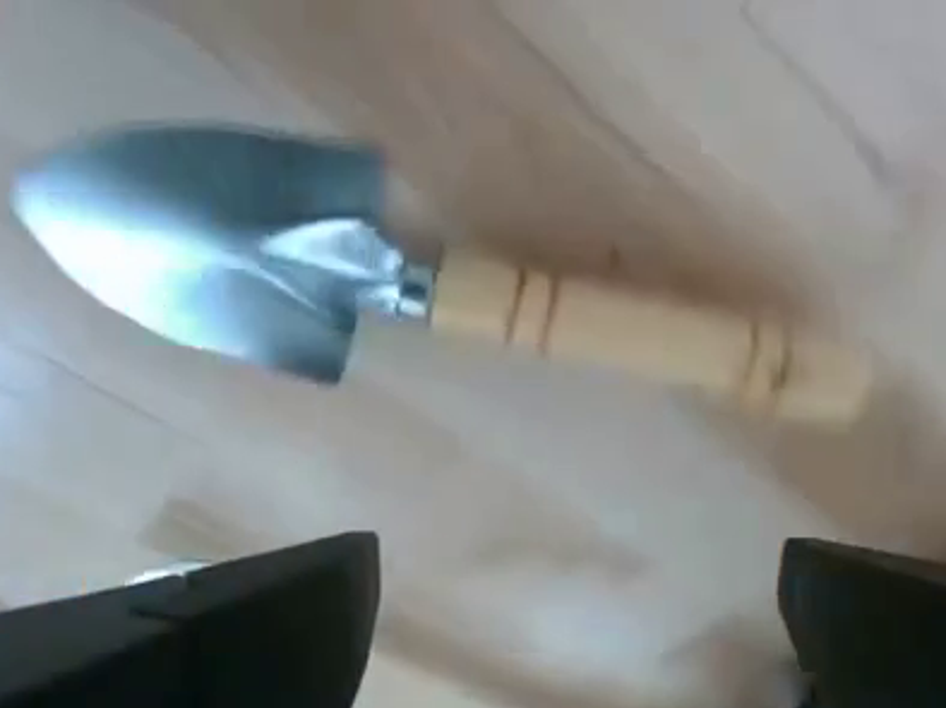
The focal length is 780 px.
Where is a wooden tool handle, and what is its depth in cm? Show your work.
Position in the image: (570, 320)
Endpoints: (643, 374), (660, 302)
Span in the image = √((660 − 643)² + (374 − 302)²) = 74 px
Physical span ≈ 1.7 cm
Distance from the camera = focal length × physical span / span in the image = 780 × 1.7 / 74 = 17.9 cm
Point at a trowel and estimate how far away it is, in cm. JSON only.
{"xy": [207, 224], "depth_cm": 15.8}
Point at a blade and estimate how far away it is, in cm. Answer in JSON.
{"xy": [164, 207], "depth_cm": 15.6}
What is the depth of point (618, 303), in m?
0.17
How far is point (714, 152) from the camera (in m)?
0.16
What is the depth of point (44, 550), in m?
0.22
